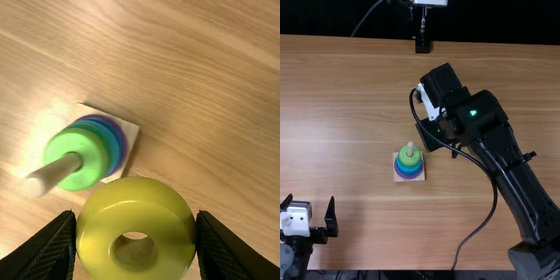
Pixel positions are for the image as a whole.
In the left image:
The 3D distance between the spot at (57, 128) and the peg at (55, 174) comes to 7.1 inches.
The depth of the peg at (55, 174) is 5.3 inches.
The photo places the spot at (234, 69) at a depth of 11.3 inches.
